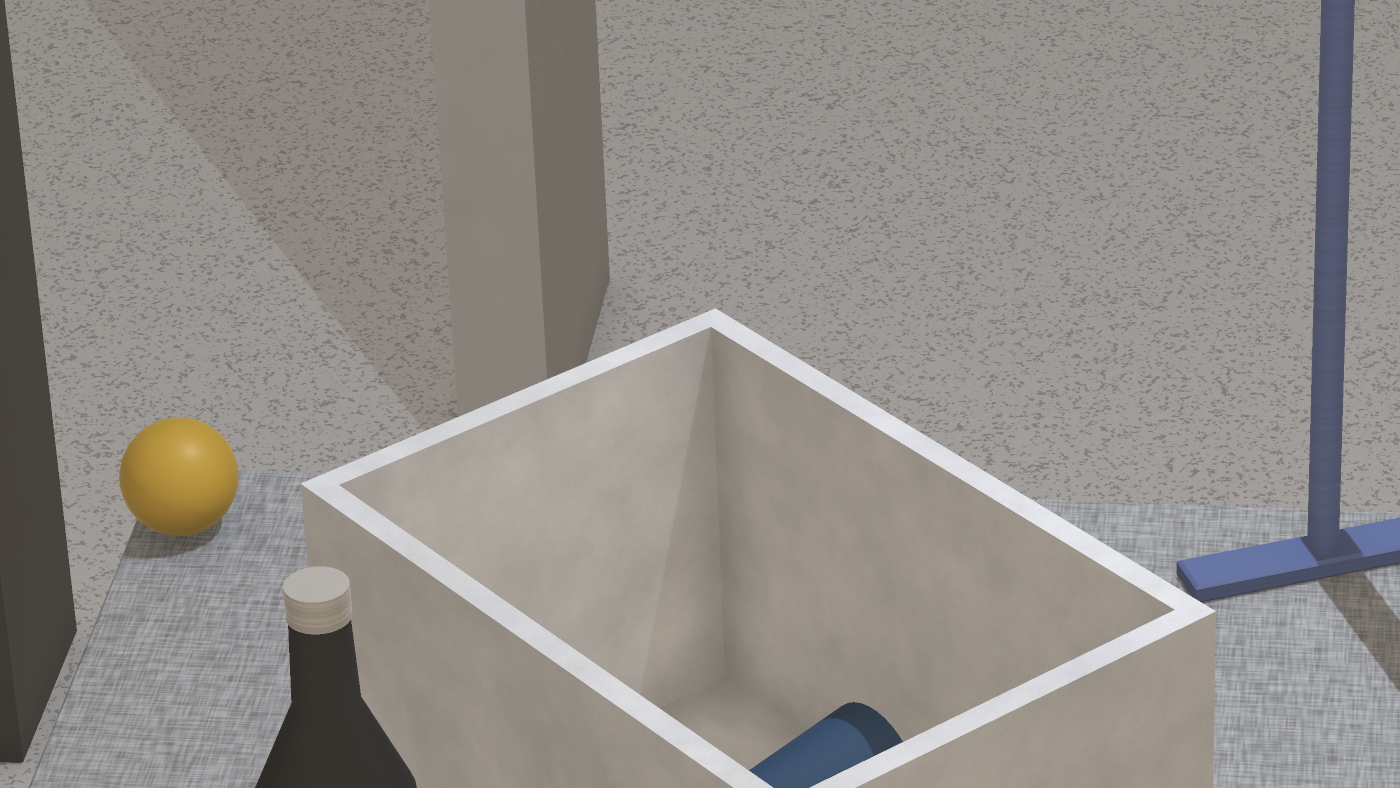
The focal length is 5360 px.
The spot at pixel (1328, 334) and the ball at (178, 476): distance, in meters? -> 0.64
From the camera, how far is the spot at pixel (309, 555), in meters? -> 2.66
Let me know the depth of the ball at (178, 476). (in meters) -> 2.97
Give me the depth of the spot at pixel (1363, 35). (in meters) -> 4.99
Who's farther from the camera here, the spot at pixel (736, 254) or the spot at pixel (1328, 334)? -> spot at pixel (736, 254)
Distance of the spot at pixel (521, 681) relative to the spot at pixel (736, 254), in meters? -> 2.17
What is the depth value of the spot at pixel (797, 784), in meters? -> 2.67
